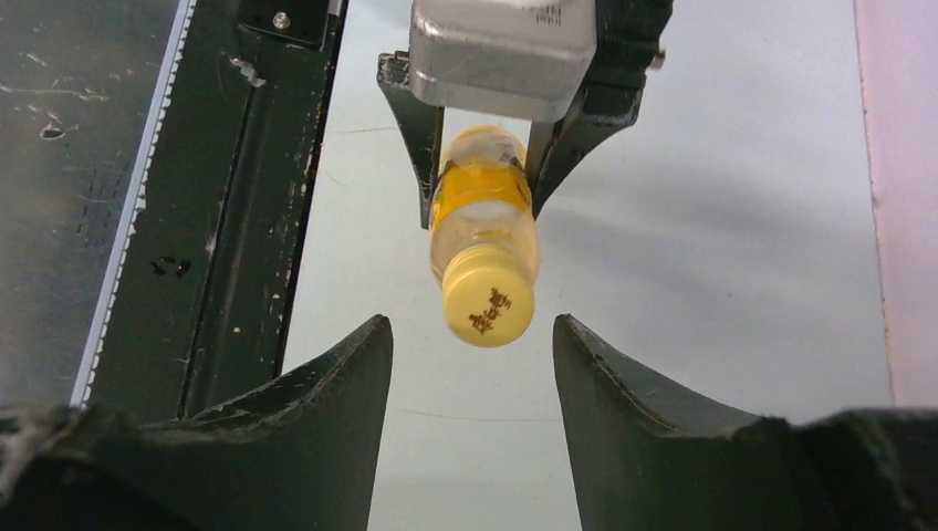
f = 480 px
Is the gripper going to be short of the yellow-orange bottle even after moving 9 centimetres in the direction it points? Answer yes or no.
No.
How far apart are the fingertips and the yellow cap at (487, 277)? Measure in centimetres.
1.6 centimetres.
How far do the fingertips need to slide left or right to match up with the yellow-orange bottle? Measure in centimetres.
Right by 0.5 centimetres.
